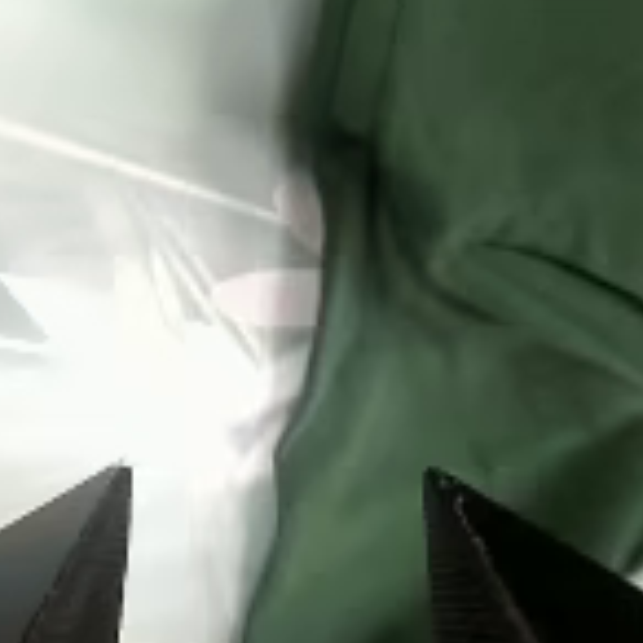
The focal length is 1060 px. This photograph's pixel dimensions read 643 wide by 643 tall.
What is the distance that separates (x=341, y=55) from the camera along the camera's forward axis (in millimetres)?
188

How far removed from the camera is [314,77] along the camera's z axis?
187mm

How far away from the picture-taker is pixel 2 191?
17.1 centimetres

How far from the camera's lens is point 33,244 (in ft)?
0.591

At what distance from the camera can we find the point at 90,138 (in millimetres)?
172

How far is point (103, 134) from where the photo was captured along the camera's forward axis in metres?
0.173
